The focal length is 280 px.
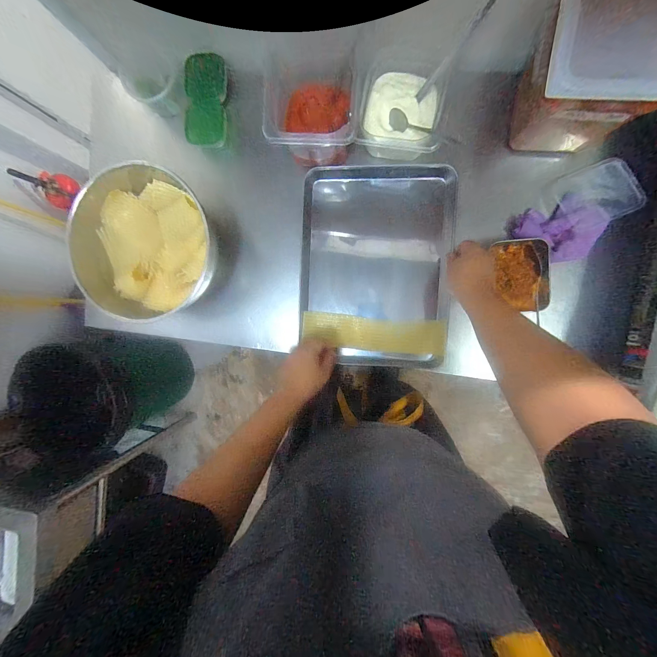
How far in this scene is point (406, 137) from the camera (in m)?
0.516

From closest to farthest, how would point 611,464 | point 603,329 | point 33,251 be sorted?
1. point 611,464
2. point 603,329
3. point 33,251

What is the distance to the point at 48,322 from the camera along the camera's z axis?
1.213 metres

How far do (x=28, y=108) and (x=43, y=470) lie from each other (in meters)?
1.341

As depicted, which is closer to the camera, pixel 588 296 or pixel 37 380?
pixel 588 296

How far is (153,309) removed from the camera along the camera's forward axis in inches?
23.72

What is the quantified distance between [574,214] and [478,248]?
0.206 metres

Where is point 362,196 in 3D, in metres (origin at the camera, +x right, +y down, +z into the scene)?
(0.072, -0.280, 0.586)

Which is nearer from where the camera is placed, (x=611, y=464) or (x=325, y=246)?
(x=611, y=464)

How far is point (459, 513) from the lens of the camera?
0.844ft

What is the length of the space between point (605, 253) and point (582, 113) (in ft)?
0.836

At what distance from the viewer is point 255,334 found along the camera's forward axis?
638 mm

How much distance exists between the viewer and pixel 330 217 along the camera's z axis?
1.941ft

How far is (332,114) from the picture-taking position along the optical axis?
0.527m

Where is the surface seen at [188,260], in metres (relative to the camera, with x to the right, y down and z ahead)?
(-0.298, -0.145, 0.589)

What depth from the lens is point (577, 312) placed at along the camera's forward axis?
54.3cm

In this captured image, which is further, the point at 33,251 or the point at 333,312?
the point at 33,251

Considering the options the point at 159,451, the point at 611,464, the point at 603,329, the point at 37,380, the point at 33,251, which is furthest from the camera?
the point at 159,451

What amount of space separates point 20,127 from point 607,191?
70.02 inches

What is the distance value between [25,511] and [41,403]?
0.398m

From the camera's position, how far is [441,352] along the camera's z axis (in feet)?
1.856

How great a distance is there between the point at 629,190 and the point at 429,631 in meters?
0.731

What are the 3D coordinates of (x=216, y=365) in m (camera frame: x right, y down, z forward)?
(-0.582, 0.194, 1.434)
